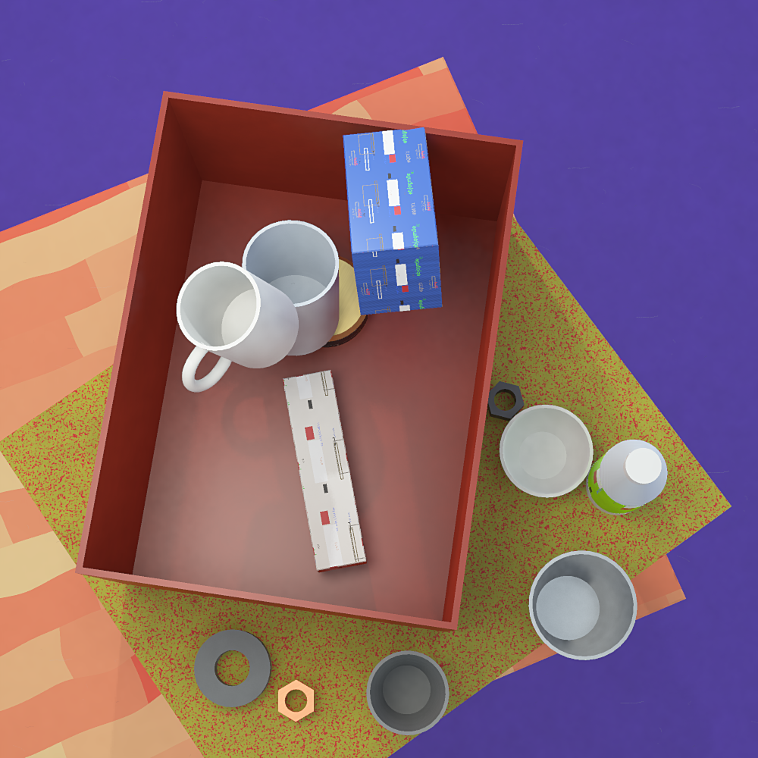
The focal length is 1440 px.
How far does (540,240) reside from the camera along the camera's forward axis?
2321 millimetres

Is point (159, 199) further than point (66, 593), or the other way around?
point (66, 593)

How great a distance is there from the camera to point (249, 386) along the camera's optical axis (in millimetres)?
1367

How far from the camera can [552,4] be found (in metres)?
2.394

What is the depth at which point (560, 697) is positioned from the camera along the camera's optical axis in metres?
2.191

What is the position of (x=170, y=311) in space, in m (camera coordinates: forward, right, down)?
(1.339, -0.194, -0.062)

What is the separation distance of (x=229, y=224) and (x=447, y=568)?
0.391 meters

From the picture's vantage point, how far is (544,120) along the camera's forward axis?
2.357m

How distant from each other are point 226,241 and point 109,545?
0.337 m

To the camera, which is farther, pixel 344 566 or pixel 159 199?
pixel 344 566

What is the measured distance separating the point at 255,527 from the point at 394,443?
0.498ft

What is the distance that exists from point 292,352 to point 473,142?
263 millimetres

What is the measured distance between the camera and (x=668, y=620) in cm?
221.1

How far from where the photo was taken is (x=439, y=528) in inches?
52.81

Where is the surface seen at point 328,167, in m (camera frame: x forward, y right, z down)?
(1.309, -0.046, -0.192)

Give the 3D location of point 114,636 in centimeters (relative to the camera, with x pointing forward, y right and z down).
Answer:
(132.9, -24.5, 23.8)

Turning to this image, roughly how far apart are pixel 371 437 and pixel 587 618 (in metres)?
0.261

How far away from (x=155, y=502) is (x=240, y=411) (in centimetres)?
11.6

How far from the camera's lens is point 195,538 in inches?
52.81

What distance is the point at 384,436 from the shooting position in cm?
135.7
